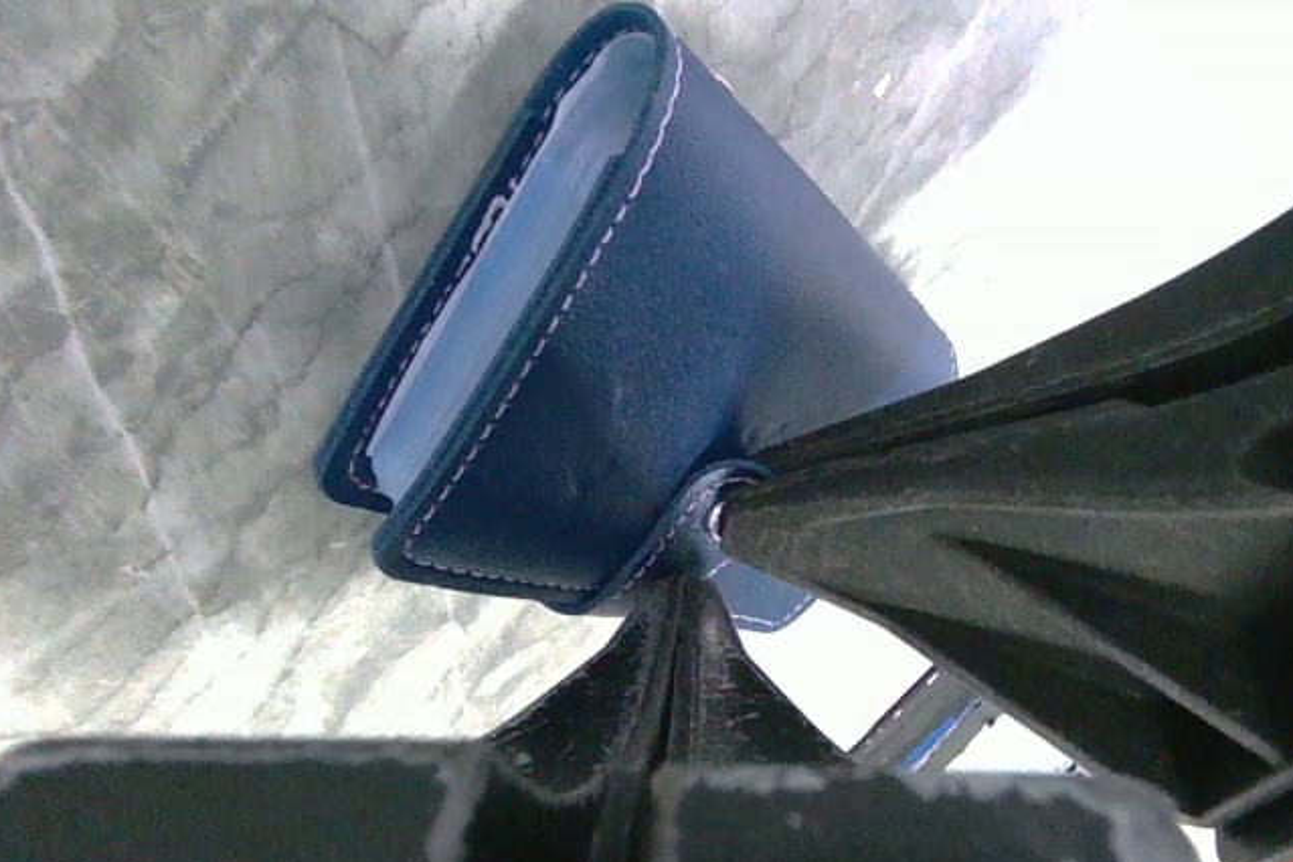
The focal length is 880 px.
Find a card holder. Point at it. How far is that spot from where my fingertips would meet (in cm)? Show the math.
Where the fingertips would meet: at (684, 593), depth ≈ 14.9 cm
Card holder: at (654, 318), depth ≈ 11.2 cm
Ahead = object depth - fingertip depth = 11.2 - 14.9 = -3.7 cm
Right of the fingertips ≈ -0.2 cm
Down from the fingertips ≈ -3.9 cm
Total distance = sqrt(ahead^2 + right^2 + down^2) = sqrt((-3.7)^2 + (-0.2)^2 + (-3.9)^2) = 5.4 cm
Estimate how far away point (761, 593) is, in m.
0.169
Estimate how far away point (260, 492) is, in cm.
11.5
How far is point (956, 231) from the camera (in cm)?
19.0
